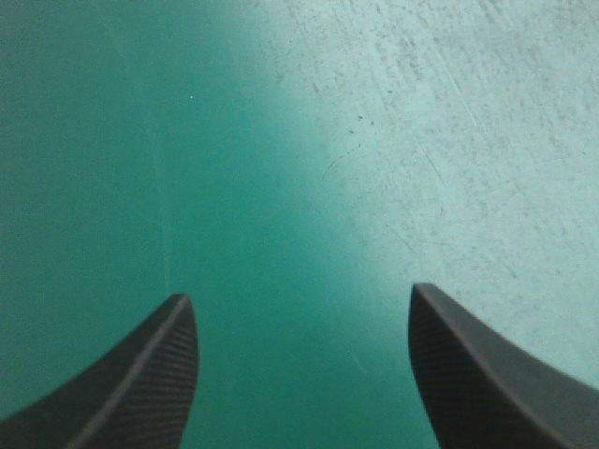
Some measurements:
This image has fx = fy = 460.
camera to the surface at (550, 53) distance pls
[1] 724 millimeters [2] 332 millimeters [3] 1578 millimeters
[2]
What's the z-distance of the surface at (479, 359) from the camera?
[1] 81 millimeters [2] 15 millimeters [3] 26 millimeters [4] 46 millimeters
[1]
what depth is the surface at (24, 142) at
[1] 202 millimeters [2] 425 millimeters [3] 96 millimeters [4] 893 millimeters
[2]
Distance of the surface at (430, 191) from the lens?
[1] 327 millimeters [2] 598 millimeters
[1]
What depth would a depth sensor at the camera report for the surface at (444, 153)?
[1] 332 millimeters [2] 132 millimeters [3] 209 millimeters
[1]
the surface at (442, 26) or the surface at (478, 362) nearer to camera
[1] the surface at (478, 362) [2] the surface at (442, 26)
[1]
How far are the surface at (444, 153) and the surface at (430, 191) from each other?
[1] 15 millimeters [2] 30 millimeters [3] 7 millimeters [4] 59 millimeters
[2]
